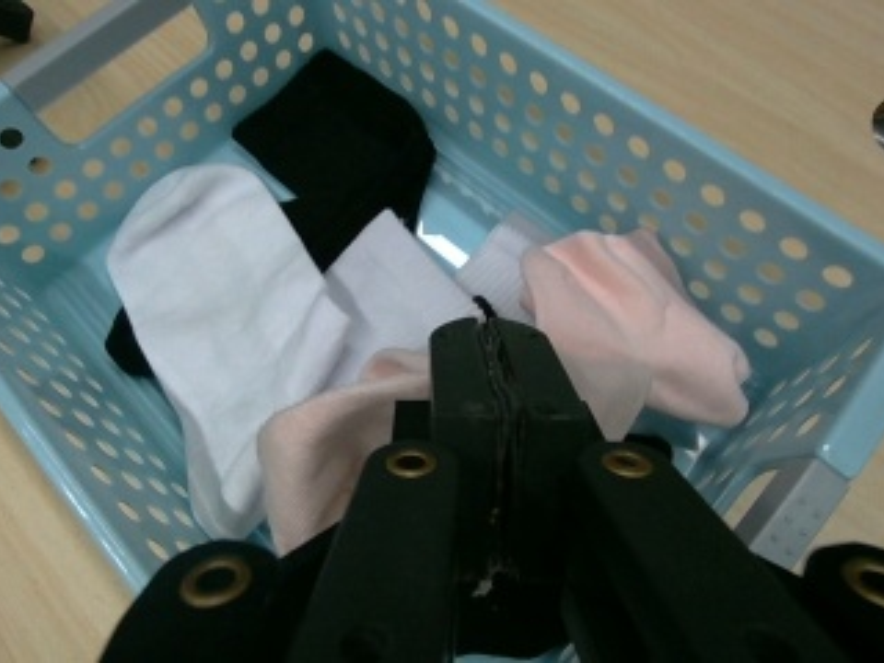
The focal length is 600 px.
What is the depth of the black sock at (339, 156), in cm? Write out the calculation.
True size ≈ 7.0 cm
Edge pixels: (291, 187), (412, 110)
Apparent size = √((412 − 291)² + (187 − 110)²) = 143 px
Distance from the camera = focal length × true size / apparent size = 600 × 7.0 / 143 = 29.4 cm
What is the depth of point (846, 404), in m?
0.157
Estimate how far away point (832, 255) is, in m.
0.180
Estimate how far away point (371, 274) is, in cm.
25.3
